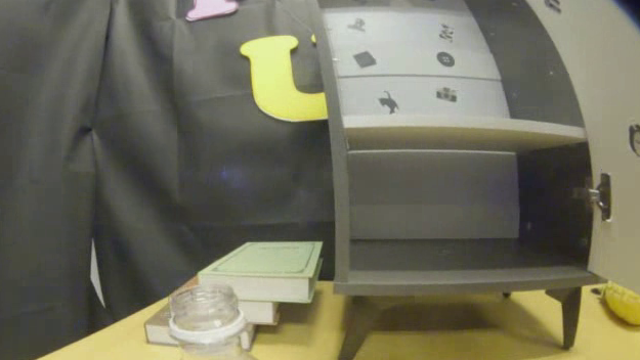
Less than 0.4 m from the camera: is that where the dark cabinet at 451,168 is? Return a boolean.

False

am i right that pixel 323,317 is further from camera than pixel 161,59
Return a boolean.

False

Estimate the camera's range to pixel 113,313.

0.902 m.

Is pixel 66,149 in front of pixel 283,298, as seen from the camera? Return a boolean.

False

